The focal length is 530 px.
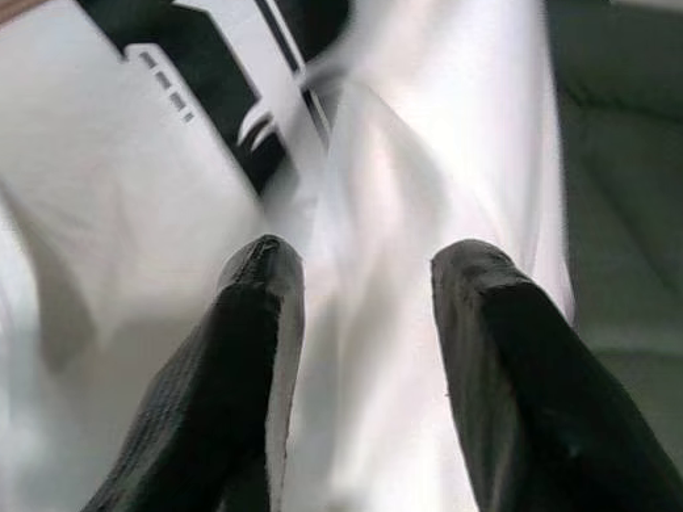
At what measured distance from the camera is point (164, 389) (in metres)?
0.063

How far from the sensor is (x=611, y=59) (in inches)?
35.91

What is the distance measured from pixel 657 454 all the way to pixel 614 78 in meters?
1.024

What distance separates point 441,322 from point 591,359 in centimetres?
2.9

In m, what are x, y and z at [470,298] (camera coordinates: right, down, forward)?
(0.019, 0.006, 0.080)

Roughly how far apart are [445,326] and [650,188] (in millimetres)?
894

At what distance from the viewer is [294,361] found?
0.077 meters

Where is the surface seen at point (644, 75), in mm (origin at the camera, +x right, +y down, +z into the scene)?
(533, -319, 931)

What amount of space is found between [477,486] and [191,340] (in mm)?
46

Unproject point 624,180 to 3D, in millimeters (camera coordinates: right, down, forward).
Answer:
(446, -120, 842)

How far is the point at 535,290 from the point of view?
0.263ft

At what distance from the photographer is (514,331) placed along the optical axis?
0.069 m

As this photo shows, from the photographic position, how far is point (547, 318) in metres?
0.073

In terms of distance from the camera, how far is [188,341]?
0.228 feet

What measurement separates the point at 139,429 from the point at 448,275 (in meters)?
0.054

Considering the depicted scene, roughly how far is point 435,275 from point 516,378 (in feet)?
0.134

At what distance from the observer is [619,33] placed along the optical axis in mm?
904

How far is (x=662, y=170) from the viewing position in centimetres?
86.4
